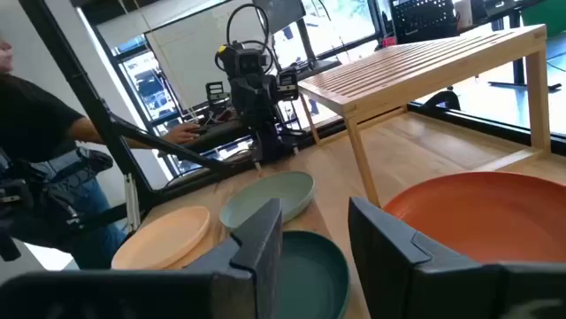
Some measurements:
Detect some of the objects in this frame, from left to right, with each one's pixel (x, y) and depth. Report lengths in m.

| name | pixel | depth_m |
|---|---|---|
| orange plate | [161, 244] | 0.557 |
| light green plate | [295, 190] | 0.563 |
| dark green plate | [313, 283] | 0.316 |
| wooden slatted rack | [389, 79] | 0.357 |
| orange plate | [483, 216] | 0.313 |

